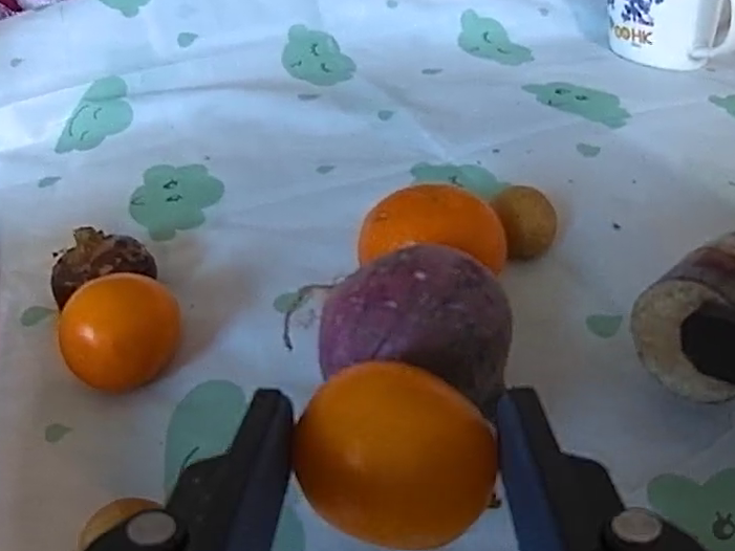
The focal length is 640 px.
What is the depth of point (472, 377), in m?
0.144
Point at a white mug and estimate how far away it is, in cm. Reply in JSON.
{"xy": [670, 4], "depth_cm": 36.4}
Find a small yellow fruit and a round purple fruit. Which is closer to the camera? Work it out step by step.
Small yellow fruit: pixel (523, 219), depth ≈ 22.2 cm
Round purple fruit: pixel (418, 318), depth ≈ 14.2 cm
Compare the depths: 14.2 < 22.2
Answer: round purple fruit
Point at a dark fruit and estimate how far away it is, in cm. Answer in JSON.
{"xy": [104, 261], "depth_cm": 20.5}
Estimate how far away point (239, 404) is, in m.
0.178
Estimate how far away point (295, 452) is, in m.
0.111
